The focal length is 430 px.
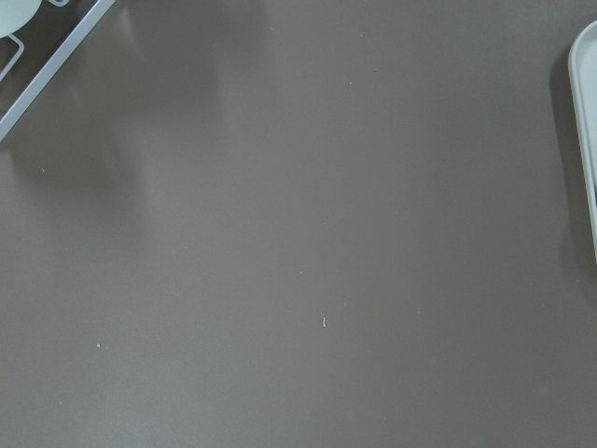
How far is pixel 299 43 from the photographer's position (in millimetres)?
344

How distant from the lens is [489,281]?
33.8cm

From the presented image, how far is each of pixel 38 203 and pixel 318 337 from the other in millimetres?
250

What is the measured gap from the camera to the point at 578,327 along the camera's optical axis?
33.5cm

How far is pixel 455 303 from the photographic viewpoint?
33.9 cm

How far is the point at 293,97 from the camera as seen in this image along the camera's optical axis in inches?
13.55

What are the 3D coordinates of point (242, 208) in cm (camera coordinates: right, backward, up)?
(-4.5, -34.6, 1.4)

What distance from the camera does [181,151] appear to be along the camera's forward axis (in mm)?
347

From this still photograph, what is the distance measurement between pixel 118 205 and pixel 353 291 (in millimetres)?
199

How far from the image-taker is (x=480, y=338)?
0.34 meters

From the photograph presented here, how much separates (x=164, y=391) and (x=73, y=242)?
14.1cm

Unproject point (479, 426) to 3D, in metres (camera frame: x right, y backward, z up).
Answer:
(0.141, -0.337, -0.155)

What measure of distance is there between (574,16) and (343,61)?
0.18 m

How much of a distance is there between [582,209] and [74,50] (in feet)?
1.39

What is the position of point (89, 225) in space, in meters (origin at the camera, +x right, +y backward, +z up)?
(-0.169, -0.350, 0.001)

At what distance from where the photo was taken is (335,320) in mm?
342

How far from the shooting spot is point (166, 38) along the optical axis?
348 mm

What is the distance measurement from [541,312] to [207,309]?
261mm
